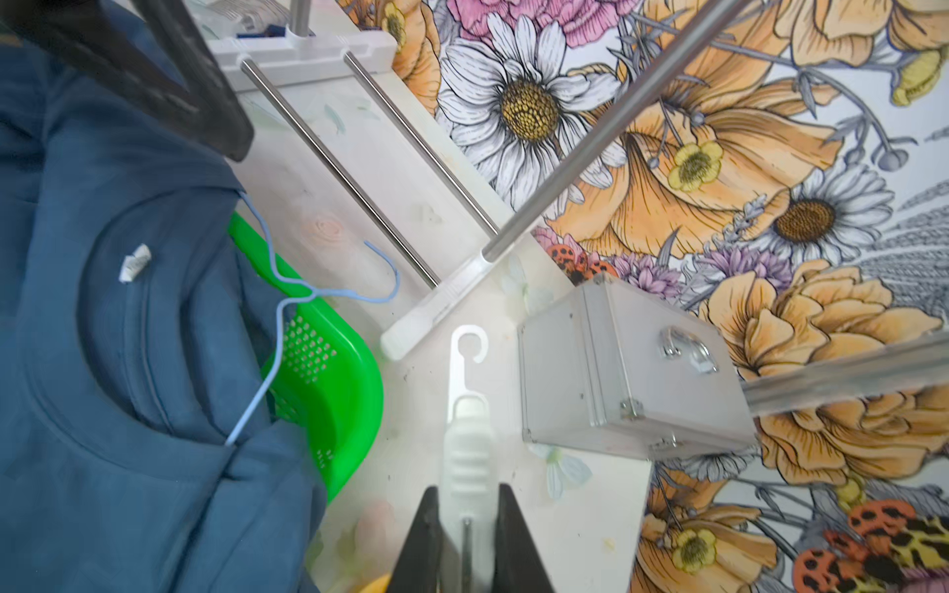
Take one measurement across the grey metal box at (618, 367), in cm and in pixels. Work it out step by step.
Actual size ≈ 28.7 cm
Edges: (520, 372), (730, 362)
Size in the image = sqrt((730 - 520)^2 + (372 - 362)^2) = 210 px
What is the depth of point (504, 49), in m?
0.51
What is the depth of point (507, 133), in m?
0.58
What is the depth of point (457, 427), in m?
0.08
